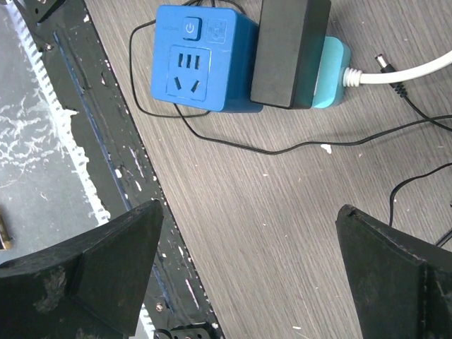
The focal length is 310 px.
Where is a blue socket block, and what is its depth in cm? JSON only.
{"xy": [206, 35], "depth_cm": 17.8}
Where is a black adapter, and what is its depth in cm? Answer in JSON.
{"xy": [294, 20], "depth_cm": 17.2}
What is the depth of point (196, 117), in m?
0.30
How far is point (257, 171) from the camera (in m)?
0.29
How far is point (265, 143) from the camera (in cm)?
27.8
